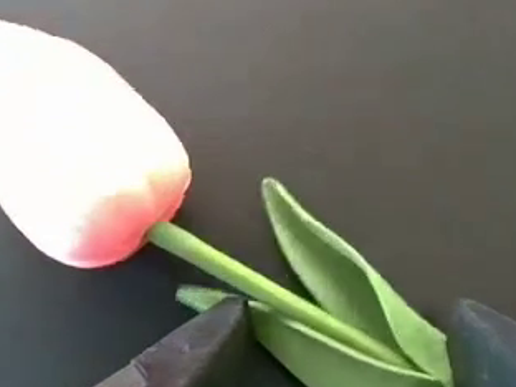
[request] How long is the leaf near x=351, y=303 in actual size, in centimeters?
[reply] 4.9cm
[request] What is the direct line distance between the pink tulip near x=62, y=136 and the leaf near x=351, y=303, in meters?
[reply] 0.058m
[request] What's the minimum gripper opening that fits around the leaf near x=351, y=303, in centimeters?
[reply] 1.1cm
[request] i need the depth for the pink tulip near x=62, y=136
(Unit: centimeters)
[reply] 8.4cm
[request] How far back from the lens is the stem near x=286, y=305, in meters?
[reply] 0.098m
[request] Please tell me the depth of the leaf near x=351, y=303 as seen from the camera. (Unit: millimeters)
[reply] 102mm
